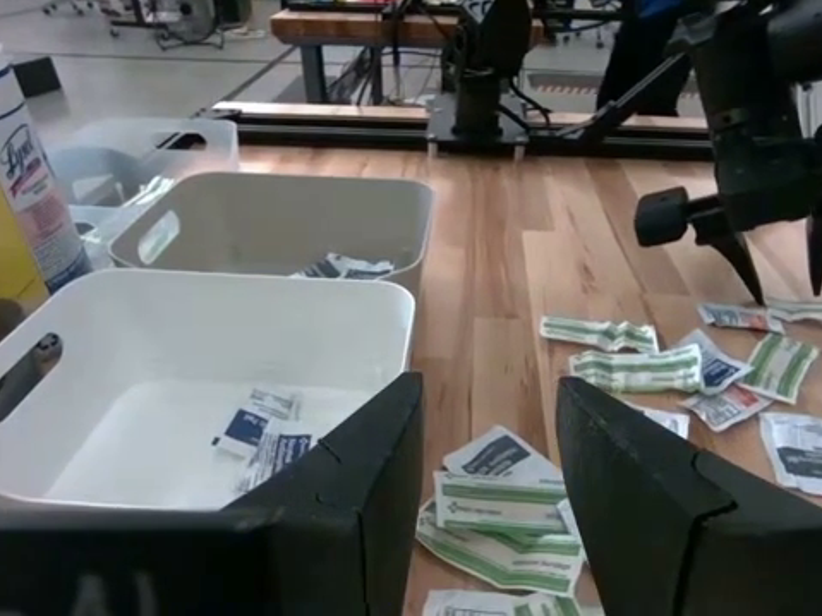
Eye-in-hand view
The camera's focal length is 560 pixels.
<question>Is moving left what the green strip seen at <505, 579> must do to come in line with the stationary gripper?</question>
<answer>yes</answer>
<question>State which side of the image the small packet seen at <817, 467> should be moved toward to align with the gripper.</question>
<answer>left</answer>
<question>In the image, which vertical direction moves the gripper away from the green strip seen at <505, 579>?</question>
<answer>up</answer>
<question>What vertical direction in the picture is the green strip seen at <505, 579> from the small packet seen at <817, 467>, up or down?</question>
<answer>down</answer>
